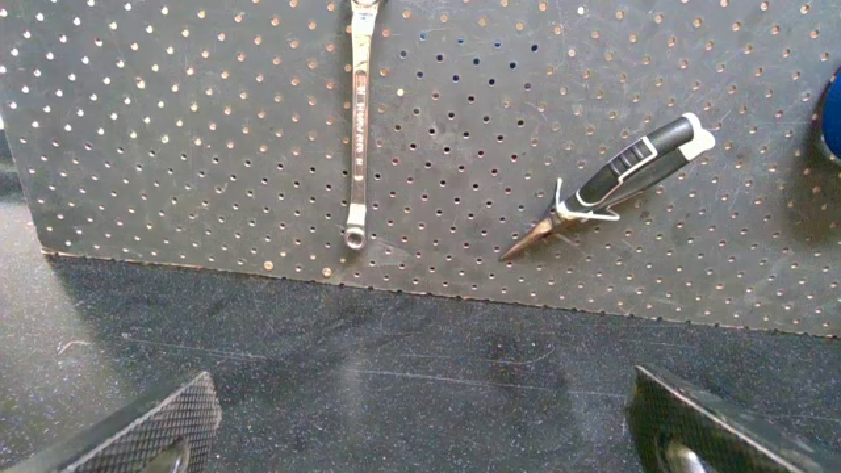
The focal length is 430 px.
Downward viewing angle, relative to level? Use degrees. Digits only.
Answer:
31
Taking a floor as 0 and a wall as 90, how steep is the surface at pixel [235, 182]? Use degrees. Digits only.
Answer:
85
